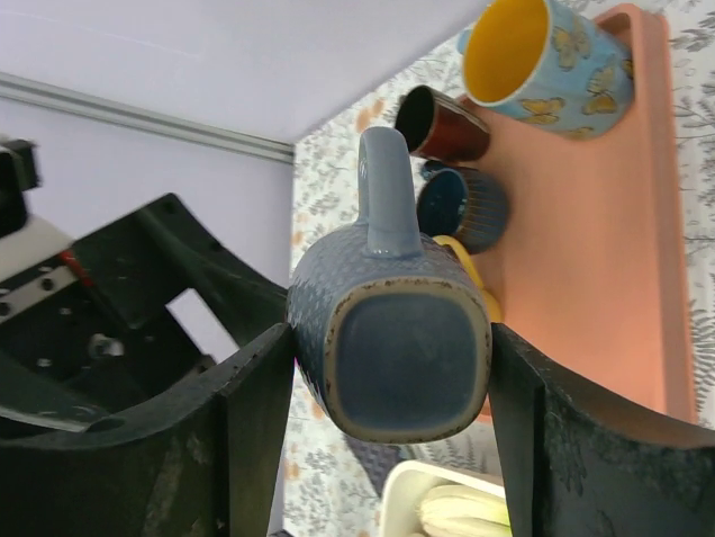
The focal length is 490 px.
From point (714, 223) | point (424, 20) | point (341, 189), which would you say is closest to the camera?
point (714, 223)

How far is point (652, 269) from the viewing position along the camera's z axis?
1.080 feet

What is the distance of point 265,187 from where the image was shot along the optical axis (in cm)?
96.5

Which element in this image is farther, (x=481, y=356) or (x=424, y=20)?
(x=424, y=20)

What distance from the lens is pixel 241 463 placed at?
0.302 feet

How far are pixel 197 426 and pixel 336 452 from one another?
0.703 m

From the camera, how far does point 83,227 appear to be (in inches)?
31.17

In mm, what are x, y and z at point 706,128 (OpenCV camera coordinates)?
(258, -103, 339)

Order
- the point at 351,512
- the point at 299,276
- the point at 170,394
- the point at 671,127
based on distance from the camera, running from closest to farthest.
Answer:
1. the point at 170,394
2. the point at 299,276
3. the point at 671,127
4. the point at 351,512

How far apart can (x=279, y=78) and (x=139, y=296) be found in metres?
0.554

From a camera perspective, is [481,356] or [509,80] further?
[509,80]

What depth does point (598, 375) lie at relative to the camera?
37.8cm

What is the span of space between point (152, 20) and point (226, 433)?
0.644 metres

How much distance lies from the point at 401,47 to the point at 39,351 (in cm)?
55.7

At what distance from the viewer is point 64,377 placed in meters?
0.226

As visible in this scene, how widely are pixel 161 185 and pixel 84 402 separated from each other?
0.744m

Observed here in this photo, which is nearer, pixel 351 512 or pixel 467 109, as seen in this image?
pixel 467 109

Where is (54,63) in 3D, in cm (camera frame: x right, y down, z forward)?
(-41.5, -28.1, 69.7)

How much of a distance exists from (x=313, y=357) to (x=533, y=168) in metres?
0.393

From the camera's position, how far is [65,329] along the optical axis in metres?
0.235

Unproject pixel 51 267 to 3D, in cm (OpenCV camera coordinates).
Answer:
(-14.3, 0.0, 23.6)

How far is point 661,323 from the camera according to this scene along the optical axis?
321mm

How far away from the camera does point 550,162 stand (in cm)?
43.4
